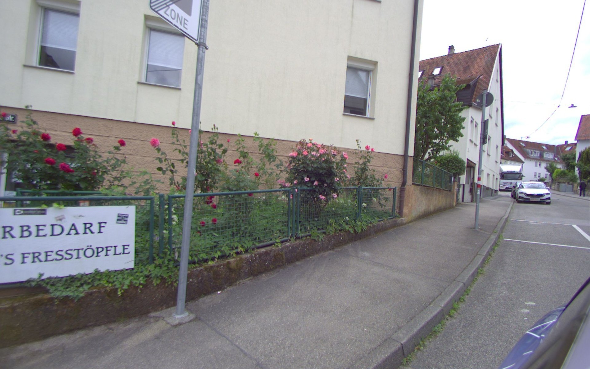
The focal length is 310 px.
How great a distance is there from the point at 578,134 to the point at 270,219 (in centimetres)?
6060

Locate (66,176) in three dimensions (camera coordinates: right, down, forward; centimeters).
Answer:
(-319, -6, 433)

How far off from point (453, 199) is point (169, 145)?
1166 centimetres

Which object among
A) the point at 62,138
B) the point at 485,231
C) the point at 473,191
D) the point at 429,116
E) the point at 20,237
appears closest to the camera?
the point at 20,237

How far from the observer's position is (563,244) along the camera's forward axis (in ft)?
23.5

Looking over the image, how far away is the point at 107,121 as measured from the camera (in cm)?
654

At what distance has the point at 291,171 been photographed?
16.8 ft

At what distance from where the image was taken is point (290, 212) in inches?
180

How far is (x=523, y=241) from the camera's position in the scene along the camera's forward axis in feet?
24.3

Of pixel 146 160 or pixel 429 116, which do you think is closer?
pixel 146 160

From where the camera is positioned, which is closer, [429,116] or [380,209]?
[380,209]

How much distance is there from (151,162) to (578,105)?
2857 centimetres

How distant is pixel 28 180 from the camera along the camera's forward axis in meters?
4.23

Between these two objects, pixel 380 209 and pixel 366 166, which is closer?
pixel 366 166

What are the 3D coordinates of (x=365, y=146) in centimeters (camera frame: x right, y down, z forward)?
(195, -86, 796)

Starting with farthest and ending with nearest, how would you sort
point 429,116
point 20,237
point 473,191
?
point 473,191, point 429,116, point 20,237

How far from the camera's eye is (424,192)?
908 cm

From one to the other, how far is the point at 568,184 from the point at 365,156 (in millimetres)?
55751

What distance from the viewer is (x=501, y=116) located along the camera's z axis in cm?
2654

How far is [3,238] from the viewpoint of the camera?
2482mm

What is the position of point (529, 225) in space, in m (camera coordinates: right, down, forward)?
(7.67, 1.39, 9.82)

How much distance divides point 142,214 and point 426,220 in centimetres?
759

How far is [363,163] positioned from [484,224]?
4.79 metres
